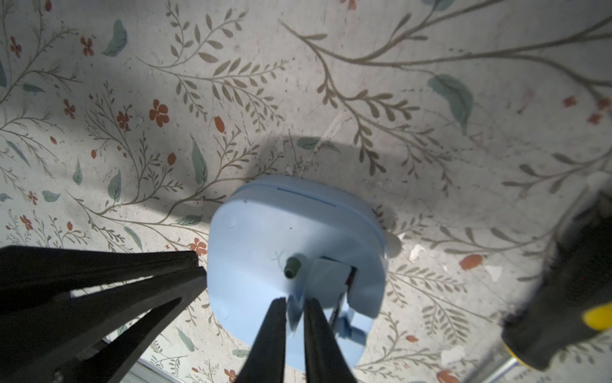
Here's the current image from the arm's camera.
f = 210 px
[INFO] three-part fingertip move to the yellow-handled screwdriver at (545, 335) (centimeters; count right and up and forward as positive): [+11.4, -1.3, -0.2]
